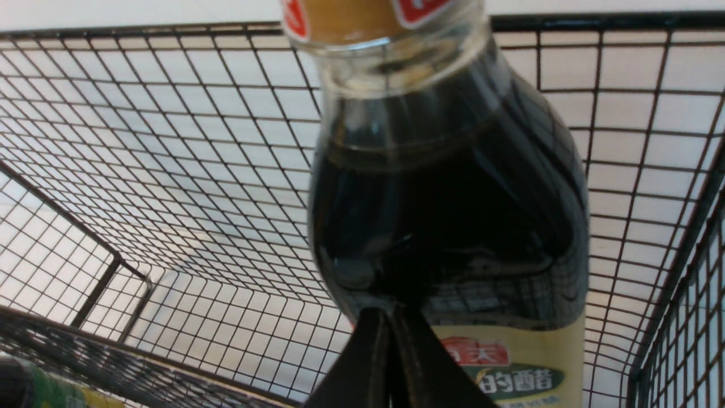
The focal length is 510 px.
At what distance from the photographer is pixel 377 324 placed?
0.340 feet

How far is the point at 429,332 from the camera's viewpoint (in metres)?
0.101

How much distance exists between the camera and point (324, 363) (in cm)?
34.2

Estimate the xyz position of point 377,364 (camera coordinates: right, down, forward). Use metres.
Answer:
(0.001, 0.026, 0.089)

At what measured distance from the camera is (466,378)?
8.5 centimetres

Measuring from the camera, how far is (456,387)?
0.266ft

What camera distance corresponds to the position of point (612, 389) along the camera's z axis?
28.3cm

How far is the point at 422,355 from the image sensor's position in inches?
3.60

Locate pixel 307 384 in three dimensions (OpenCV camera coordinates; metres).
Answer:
(-0.043, 0.112, 0.337)

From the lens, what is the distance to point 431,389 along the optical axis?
0.265 ft

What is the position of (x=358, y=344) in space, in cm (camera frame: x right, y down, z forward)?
(-0.3, 2.5, 9.6)

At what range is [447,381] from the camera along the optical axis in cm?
8.3
